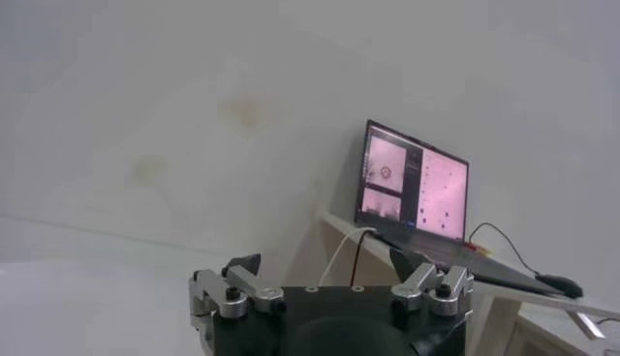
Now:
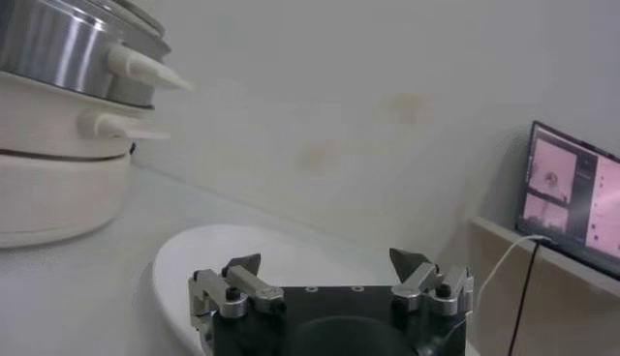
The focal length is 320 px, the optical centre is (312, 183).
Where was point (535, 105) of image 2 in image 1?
[369, 106]
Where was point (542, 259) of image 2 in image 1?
[364, 249]
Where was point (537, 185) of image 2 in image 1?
[373, 179]
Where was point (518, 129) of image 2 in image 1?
[357, 128]
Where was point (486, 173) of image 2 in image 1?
[332, 171]
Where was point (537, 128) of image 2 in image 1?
[371, 126]
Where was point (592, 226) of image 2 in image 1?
[421, 211]
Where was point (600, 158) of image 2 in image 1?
[425, 150]
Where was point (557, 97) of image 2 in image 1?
[387, 97]
